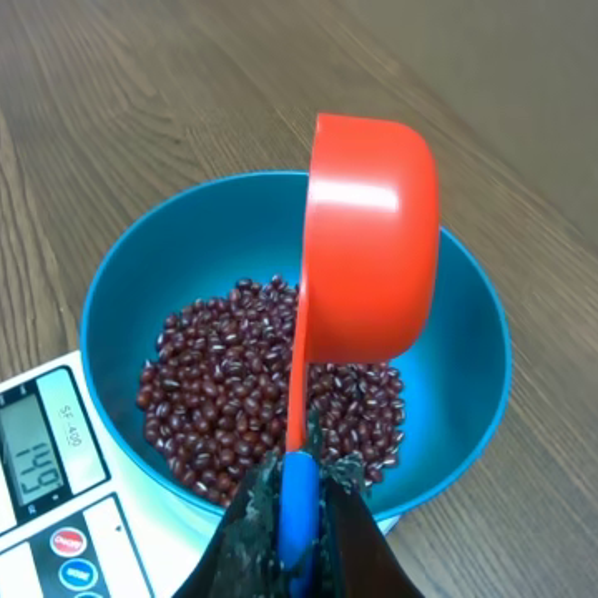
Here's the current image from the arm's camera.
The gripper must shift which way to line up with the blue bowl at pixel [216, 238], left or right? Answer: left
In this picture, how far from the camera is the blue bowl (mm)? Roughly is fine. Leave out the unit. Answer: 273
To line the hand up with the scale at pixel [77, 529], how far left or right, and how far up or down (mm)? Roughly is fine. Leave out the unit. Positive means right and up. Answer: (-103, -117)
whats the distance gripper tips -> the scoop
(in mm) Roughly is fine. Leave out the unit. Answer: 53
